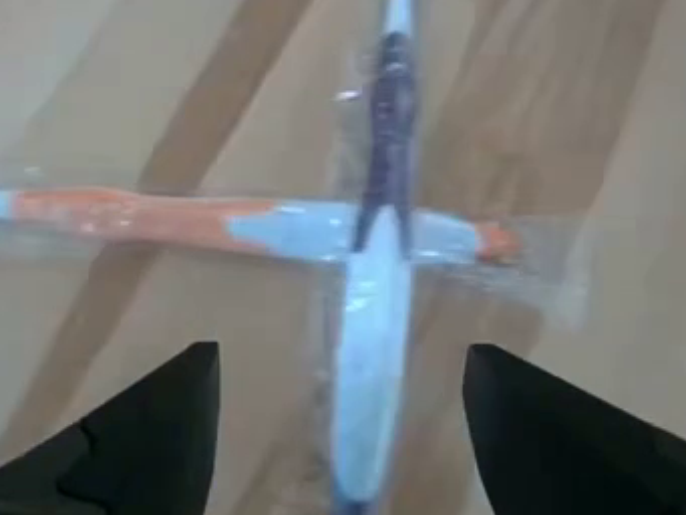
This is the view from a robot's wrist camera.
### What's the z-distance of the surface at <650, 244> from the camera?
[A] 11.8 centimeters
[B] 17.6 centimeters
[B]

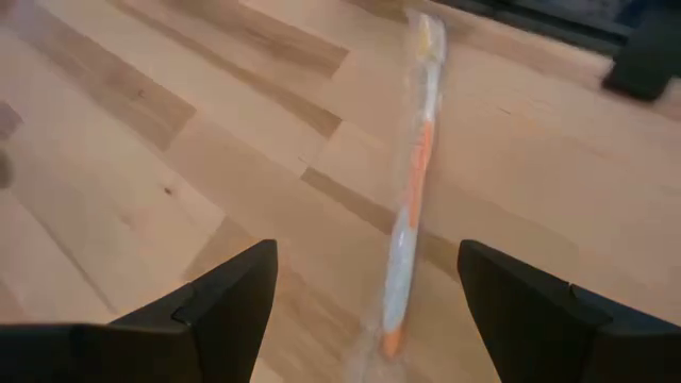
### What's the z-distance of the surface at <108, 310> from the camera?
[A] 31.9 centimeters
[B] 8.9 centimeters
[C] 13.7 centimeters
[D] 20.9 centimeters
[D]

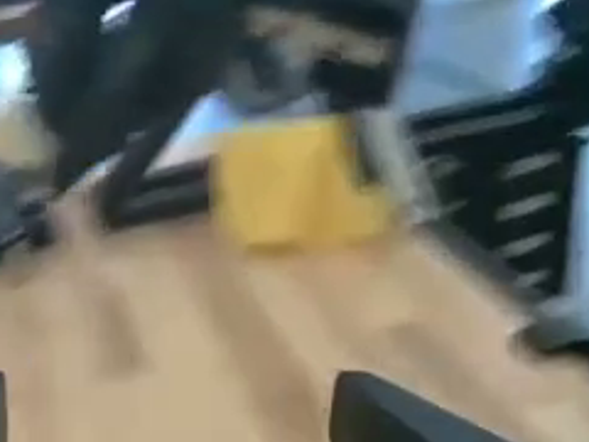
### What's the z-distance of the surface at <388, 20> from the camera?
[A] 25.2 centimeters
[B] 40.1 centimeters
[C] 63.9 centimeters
[A]

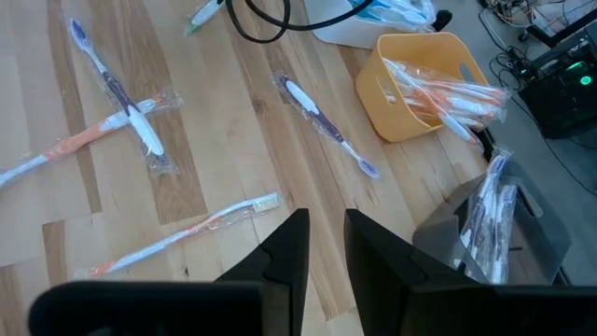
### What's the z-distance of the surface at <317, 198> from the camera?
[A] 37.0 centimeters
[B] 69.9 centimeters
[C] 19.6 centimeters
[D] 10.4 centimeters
[A]

